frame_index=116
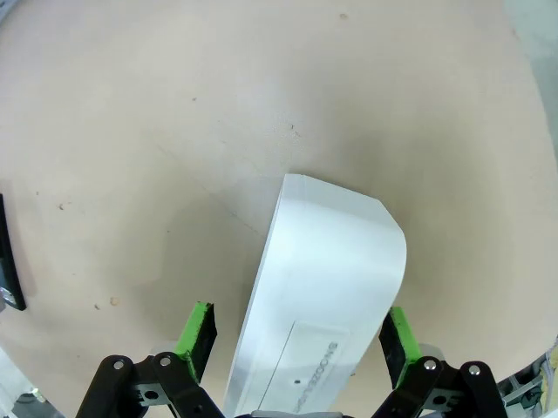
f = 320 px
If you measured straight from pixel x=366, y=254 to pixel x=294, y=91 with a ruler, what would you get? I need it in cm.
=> 9.0 centimetres.
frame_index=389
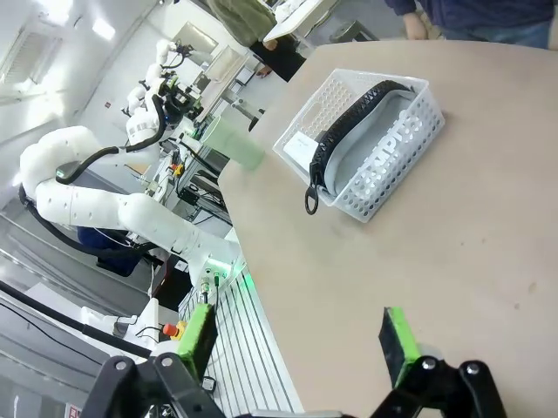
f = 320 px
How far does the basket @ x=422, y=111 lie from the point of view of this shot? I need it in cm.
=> 36.4 centimetres.
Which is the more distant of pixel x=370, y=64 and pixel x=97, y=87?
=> Pixel x=97, y=87.
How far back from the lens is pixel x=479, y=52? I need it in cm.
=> 36.6 centimetres.
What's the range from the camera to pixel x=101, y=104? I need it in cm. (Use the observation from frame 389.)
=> 386.6 centimetres.
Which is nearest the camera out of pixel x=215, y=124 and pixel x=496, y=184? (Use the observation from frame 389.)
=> Pixel x=496, y=184.
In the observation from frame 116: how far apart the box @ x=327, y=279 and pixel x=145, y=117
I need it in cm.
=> 13.4 centimetres.
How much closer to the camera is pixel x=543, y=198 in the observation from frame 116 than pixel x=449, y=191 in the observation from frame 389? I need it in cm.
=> 20.9 centimetres.
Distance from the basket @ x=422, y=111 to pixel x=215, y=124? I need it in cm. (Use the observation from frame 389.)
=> 57.3 centimetres.
